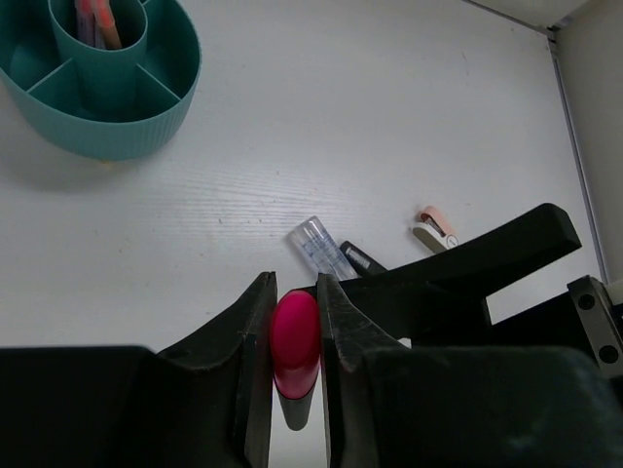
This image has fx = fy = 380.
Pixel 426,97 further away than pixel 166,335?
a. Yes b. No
a
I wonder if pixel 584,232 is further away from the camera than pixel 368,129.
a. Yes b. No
a
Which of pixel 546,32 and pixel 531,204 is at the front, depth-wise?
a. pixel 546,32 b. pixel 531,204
b
